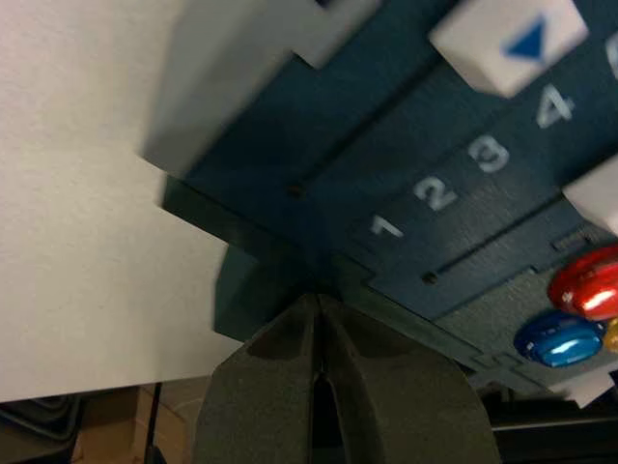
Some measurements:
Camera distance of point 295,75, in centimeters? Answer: It's about 8.0 cm away.
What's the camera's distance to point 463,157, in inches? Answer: Estimated at 3.8 in.
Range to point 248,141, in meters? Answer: Approximately 0.088 m.
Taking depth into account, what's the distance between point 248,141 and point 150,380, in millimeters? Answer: That's roughly 313 mm.
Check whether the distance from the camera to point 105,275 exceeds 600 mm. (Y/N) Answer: N
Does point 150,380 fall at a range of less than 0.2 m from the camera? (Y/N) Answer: N
